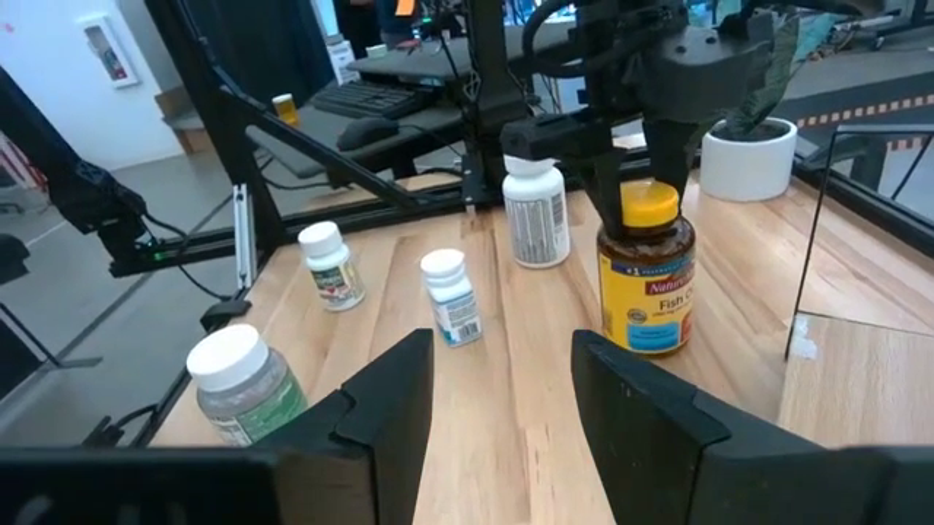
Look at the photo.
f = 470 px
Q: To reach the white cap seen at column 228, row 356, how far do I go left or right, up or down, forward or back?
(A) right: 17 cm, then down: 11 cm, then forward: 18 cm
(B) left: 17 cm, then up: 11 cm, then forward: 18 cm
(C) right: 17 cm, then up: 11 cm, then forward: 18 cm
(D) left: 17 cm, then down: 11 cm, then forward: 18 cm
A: (D) left: 17 cm, then down: 11 cm, then forward: 18 cm
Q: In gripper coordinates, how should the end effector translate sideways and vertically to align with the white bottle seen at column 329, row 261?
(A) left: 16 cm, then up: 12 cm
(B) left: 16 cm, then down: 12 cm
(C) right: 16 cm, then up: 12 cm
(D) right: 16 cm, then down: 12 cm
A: (B) left: 16 cm, then down: 12 cm
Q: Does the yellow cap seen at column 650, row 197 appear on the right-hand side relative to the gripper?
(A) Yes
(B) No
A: (A) Yes
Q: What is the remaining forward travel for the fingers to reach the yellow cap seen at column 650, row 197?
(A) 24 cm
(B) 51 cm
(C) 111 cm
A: (A) 24 cm
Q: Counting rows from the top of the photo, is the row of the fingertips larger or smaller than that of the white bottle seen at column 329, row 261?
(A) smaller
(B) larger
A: (B) larger
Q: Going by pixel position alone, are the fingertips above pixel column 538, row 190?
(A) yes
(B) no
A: (B) no
